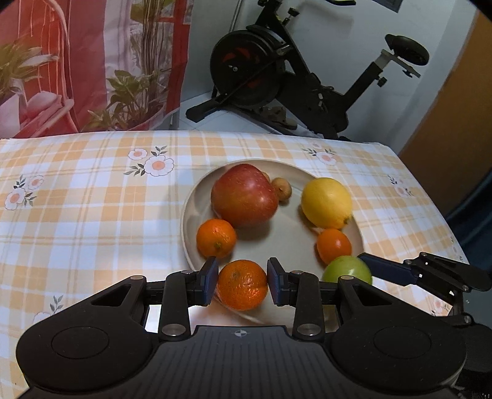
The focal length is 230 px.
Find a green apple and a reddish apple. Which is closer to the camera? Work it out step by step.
Green apple: pixel (346, 265), depth ≈ 17.0 cm
Reddish apple: pixel (243, 197), depth ≈ 20.1 cm
Compare the depths: 17.0 < 20.1
Answer: green apple
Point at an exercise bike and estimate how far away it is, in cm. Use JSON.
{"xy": [248, 72], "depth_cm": 108.2}
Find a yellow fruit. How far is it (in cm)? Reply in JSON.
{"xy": [325, 200], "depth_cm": 22.8}
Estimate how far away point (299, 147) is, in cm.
37.4
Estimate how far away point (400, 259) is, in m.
0.264
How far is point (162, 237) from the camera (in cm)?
21.9
